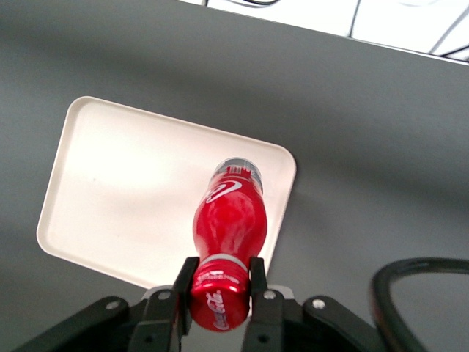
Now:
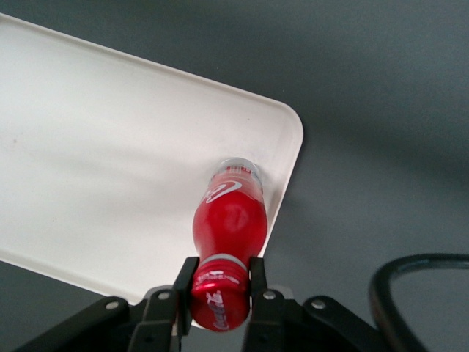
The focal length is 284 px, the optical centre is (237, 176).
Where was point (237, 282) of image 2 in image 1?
moved
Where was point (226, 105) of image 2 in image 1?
[240, 149]
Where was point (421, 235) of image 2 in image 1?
[393, 240]
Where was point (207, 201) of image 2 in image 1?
moved
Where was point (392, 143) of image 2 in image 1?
[363, 170]
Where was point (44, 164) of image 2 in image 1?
[114, 195]
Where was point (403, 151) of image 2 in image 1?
[372, 176]
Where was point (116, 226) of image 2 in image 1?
[163, 238]
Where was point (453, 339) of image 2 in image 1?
[428, 324]
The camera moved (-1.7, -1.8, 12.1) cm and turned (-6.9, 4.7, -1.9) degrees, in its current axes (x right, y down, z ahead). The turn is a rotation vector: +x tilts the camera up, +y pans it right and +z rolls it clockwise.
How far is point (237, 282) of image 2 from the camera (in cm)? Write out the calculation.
Match in image 1: it moved, so can't triangulate
Estimated depth: about 12.2 cm
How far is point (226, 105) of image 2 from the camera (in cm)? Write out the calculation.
Match in image 1: (240, 149)
Lens distortion: small
Corrected for the turn = (240, 149) rotated by (6.9, -4.7, 1.9) degrees = (218, 114)
Shift in y = 114 - 105 = 9 px, too small to triangulate
Estimated depth: about 30.8 cm
